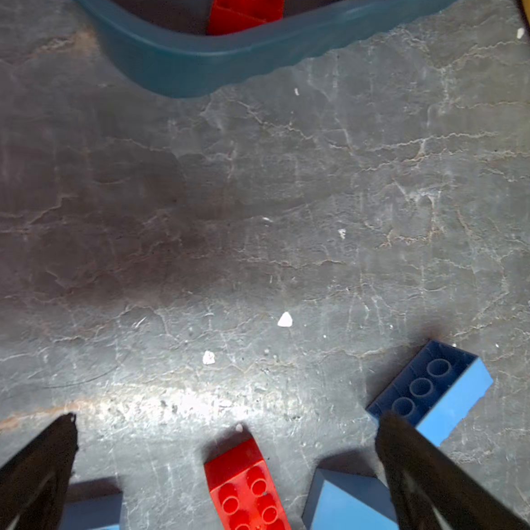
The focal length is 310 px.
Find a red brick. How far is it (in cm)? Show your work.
Pixel: (242, 490)
Opposite edges: (213, 503), (272, 481)
Size in the image = √((272 - 213)² + (503 - 481)²) = 63 px
True size ≈ 3.2 cm
Distance = focal length × true size / size in the image = 310 × 3.2 / 63 = 15.7 cm
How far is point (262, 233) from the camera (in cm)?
17.2
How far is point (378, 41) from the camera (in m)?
0.18
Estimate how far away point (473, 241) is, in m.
0.21
